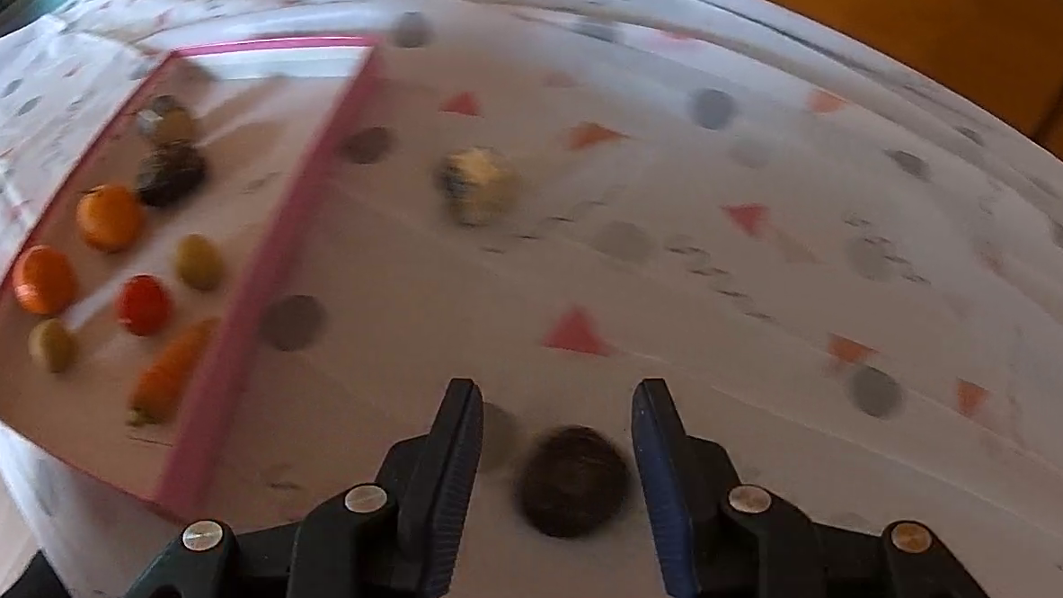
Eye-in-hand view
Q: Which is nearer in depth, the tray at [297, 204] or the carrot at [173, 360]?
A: the carrot
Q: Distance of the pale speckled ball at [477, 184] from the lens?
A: 26.7 centimetres
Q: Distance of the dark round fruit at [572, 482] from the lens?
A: 18.6 centimetres
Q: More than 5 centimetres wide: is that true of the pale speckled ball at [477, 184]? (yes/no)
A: no
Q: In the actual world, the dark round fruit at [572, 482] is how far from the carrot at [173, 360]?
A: 18.5 centimetres
